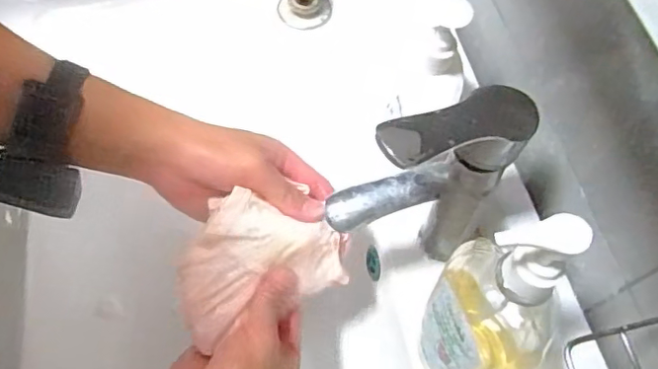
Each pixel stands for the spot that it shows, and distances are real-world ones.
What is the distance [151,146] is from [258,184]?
83mm

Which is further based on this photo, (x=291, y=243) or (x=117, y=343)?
(x=117, y=343)

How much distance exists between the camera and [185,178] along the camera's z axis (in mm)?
421

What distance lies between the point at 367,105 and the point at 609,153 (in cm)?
31.8

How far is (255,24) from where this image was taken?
654 millimetres

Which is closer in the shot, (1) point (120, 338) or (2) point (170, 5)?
(1) point (120, 338)

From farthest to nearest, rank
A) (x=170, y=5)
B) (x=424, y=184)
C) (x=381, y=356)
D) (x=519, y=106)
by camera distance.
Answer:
1. (x=170, y=5)
2. (x=381, y=356)
3. (x=424, y=184)
4. (x=519, y=106)

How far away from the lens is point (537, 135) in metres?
0.425

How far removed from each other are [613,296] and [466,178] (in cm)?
12.7

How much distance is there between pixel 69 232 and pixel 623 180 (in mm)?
478

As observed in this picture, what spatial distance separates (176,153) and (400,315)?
0.764 ft

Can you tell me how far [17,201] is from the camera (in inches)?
14.90

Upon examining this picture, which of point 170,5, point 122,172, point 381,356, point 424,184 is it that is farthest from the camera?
point 170,5

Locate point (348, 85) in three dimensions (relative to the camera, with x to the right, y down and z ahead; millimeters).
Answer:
(22, -115, 647)

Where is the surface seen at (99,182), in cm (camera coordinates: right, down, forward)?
(-22.9, -0.2, 55.6)

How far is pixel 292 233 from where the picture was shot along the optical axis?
0.421 meters

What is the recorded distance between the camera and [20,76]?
365 mm

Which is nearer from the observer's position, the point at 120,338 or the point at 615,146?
the point at 615,146

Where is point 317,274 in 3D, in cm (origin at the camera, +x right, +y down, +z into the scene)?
(-0.9, 7.1, 43.7)

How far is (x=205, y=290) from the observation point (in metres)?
0.416

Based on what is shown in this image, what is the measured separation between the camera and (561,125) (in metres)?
0.405

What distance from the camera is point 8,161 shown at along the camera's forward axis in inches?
14.73

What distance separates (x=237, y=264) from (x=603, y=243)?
0.261 metres
